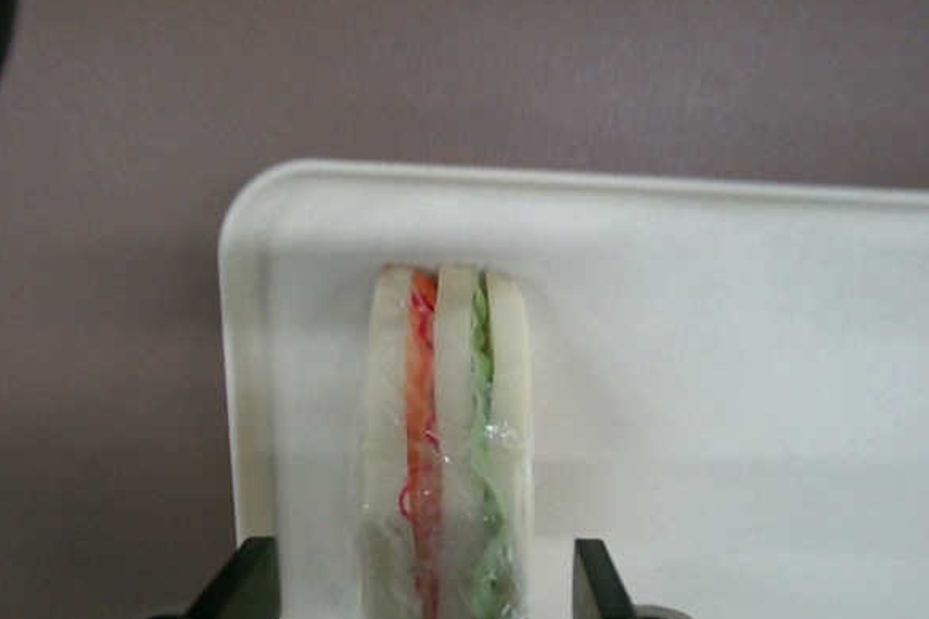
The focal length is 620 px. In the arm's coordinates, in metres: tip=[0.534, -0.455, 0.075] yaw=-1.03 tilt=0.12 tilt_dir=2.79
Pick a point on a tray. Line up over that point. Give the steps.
Tray: pixel (727, 382)
Spot straight below the gripper: (429, 555)
Offset right in the picture ≈ 0.095 m
Offset up in the picture ≈ 0.028 m
Picture right, in the arm's axes = (cos(yaw), sin(yaw)) = (cos(-1.03), sin(-1.03)) = (0.515, -0.857)
Picture up, in the arm's axes = (-sin(yaw), cos(yaw)) = (0.857, 0.515)
Move = offset right × picture right + offset up × picture up = 0.095 × (0.515, -0.857) + 0.028 × (0.857, 0.515) = (0.073, -0.067) m
New position = tip + move = (0.534, -0.455) + (0.073, -0.067) = (0.607, -0.522) m
Distance to move = √(0.073² + (-0.067)²) = 0.099 m
Lined up before the move (within 0.02 m)? 0.099 ≥ 0.02, so no
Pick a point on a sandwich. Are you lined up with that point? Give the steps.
Sandwich: pixel (447, 495)
Spot straight below the gripper: (429, 555)
Offset right in the picture ≈ 0.004 m
Offset up in the picture ≈ 0.016 m
Picture right, in the arm's axes = (cos(yaw), sin(yaw)) = (cos(-1.03), sin(-1.03)) = (0.515, -0.857)
Picture up, in the arm's axes = (-sin(yaw), cos(yaw)) = (0.857, 0.515)
Move = offset right × picture right + offset up × picture up = 0.004 × (0.515, -0.857) + 0.016 × (0.857, 0.515) = (0.016, 0.005) m
New position = tip + move = (0.534, -0.455) + (0.016, 0.005) = (0.550, -0.450) m
Distance to move = √(0.016² + 0.005²) = 0.017 m
Lined up (within 0.02 m)? 0.017 < 0.02, so yes
